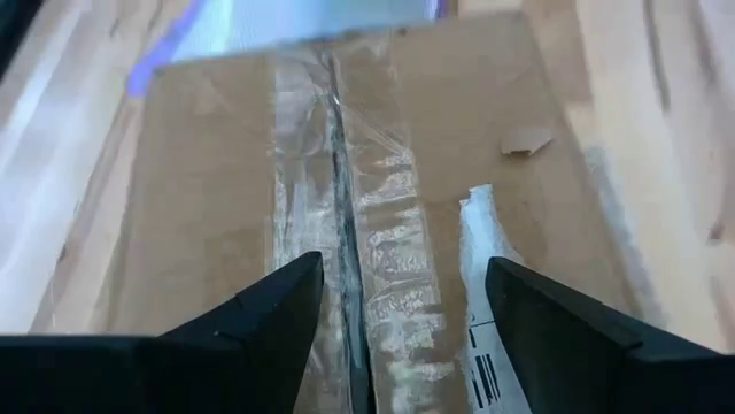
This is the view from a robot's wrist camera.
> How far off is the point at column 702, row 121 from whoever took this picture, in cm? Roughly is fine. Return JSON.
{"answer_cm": 25}
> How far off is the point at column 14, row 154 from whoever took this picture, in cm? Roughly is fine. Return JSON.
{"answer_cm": 32}
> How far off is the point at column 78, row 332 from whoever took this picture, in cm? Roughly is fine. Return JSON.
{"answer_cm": 25}
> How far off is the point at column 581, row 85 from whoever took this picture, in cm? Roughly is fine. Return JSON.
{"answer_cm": 27}
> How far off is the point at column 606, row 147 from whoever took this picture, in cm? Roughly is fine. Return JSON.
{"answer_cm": 25}
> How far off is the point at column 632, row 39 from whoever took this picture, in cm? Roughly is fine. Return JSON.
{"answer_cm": 28}
